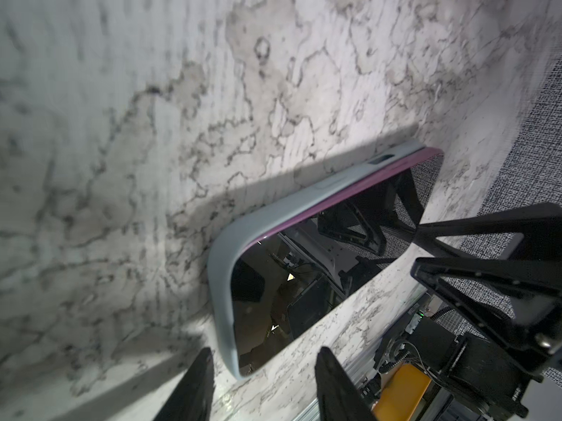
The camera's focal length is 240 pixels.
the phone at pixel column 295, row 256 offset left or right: right by 1.3cm
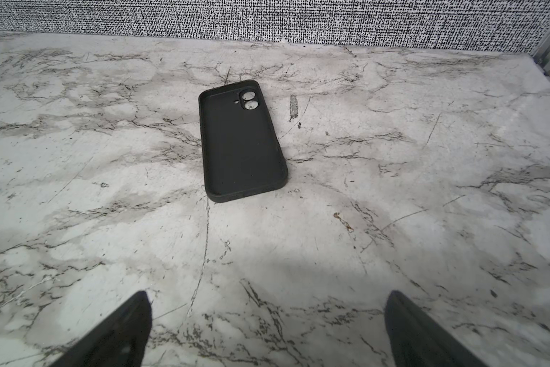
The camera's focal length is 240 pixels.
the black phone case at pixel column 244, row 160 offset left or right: left by 2.1cm
